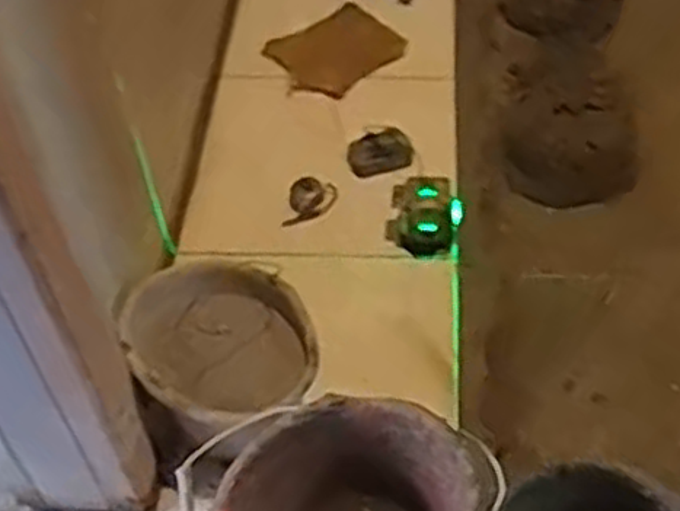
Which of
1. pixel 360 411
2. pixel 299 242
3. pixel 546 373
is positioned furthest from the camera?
pixel 299 242

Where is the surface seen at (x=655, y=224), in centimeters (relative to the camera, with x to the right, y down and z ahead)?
(59.0, -5.7, 173.4)

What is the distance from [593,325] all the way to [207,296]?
668 millimetres

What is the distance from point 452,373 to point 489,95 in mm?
675

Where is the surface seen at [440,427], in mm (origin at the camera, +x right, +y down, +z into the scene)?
(122, 208, 1144)

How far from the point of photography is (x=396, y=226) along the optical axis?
1693 millimetres

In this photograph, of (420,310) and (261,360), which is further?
(420,310)

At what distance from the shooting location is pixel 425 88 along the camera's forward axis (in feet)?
6.420

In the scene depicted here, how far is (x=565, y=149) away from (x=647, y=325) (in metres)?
0.377

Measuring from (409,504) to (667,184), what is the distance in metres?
0.921

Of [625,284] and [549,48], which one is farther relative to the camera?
[549,48]

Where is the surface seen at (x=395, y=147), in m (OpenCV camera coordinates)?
(0.106, -0.207, 1.807)

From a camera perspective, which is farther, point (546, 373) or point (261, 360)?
point (546, 373)

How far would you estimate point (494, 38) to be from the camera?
205.6 cm

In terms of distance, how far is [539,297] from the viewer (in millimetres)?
1637

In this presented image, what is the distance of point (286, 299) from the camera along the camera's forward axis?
4.514ft

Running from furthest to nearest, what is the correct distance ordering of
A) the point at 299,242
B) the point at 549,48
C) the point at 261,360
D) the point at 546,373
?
the point at 549,48 > the point at 299,242 > the point at 546,373 > the point at 261,360

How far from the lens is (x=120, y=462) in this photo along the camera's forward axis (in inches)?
48.83

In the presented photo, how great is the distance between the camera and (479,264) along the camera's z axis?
5.506 ft

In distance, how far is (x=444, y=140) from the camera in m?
1.865

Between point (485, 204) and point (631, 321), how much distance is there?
1.145 feet

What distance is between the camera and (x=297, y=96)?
1.930 m

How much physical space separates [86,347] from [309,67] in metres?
1.020
